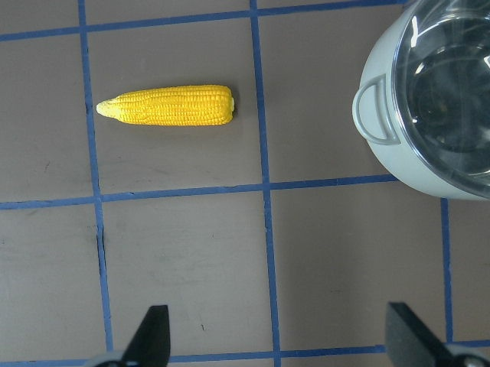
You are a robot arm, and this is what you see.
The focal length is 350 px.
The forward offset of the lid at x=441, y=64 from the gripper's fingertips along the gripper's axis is 0.282 m.
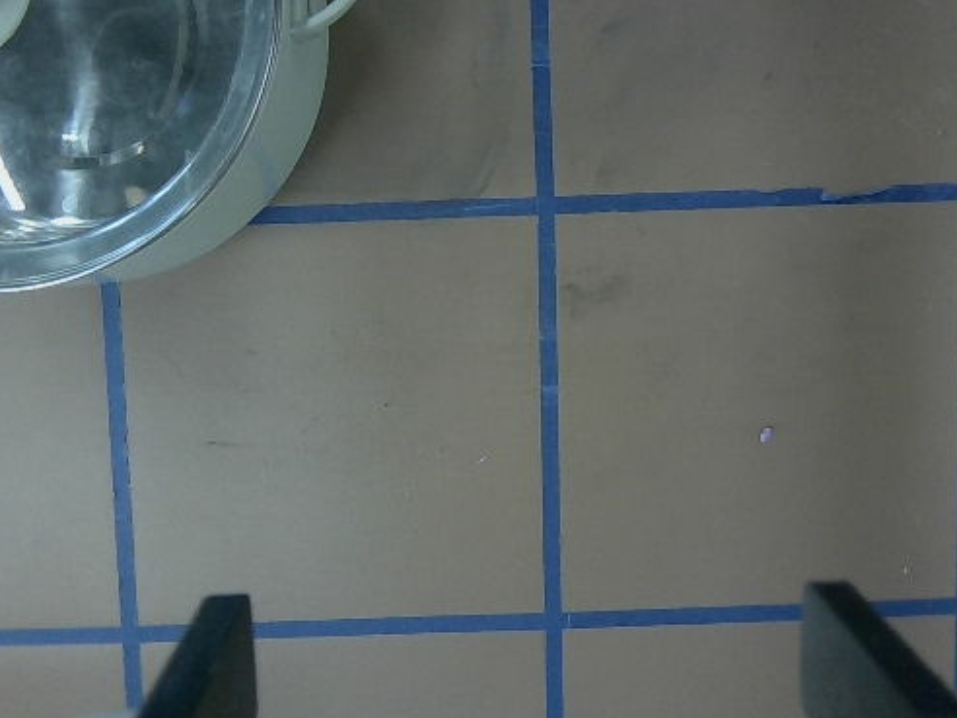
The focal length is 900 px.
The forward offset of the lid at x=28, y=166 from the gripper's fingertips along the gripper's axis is 0.252 m.
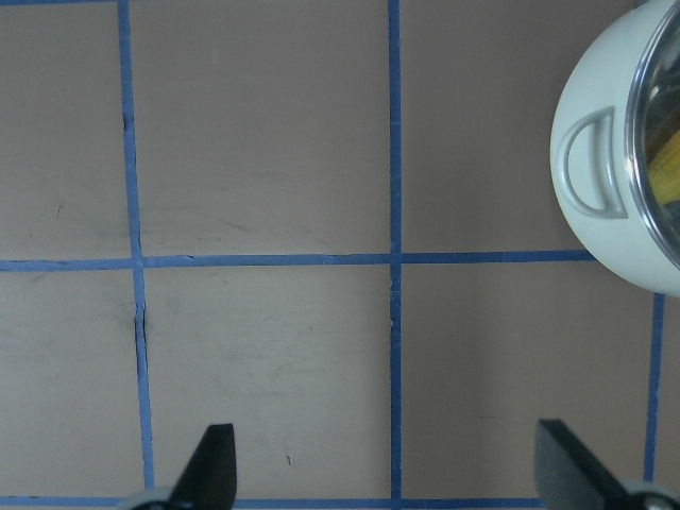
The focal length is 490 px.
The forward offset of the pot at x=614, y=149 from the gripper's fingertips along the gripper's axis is 0.159 m.
